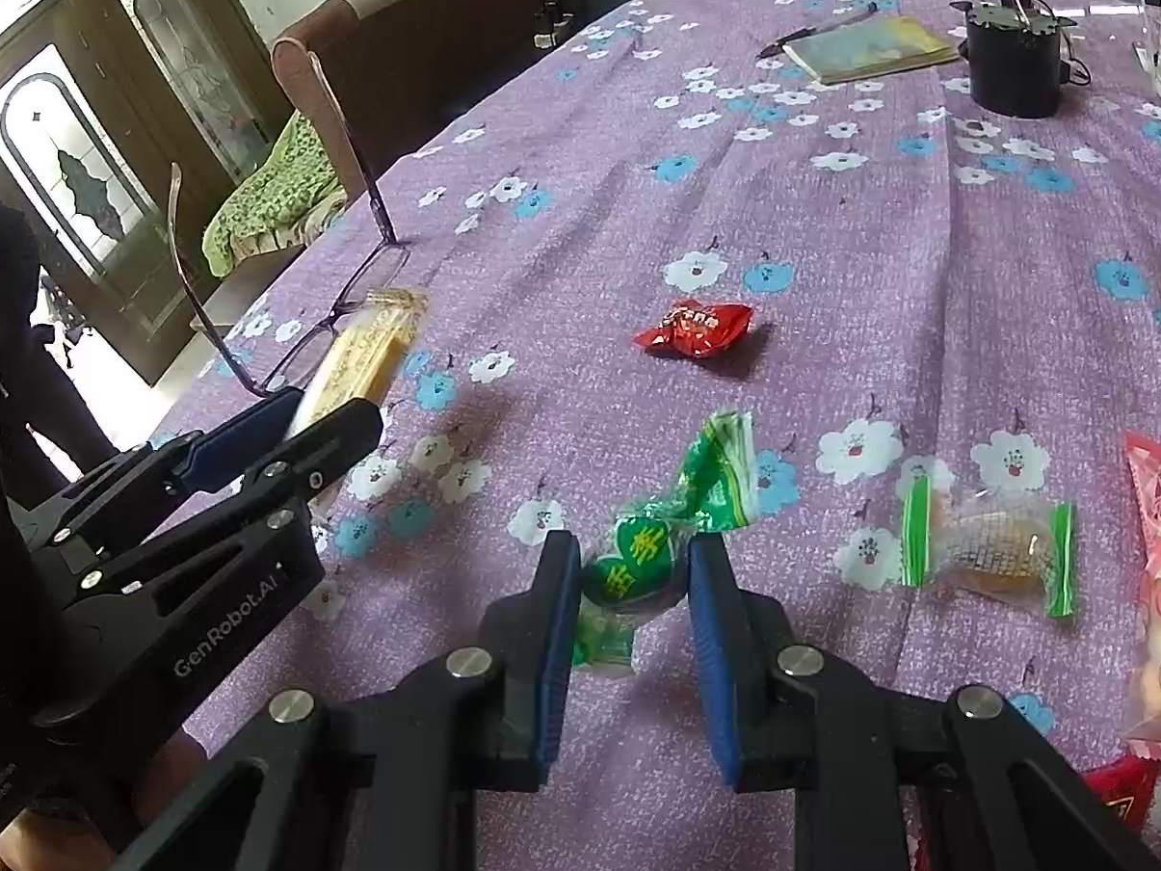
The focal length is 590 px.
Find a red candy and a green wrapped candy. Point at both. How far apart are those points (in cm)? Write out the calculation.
Red candy: pixel (695, 328), depth: about 20.5 cm
Green wrapped candy: pixel (669, 525), depth: about 11.4 cm
Gap across the image: about 5.0 cm
Depth gap = 20.5 - 11.4 = 9.1 cm
Total distance = sqrt(gap across the image^2 + depth gap^2) = sqrt(5.0^2 + 9.1^2) = 10.4 cm
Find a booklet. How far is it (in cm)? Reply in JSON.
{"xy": [871, 48], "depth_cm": 33.7}
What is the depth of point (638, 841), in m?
0.12
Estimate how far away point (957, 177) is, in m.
0.23
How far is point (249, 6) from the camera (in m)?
2.22
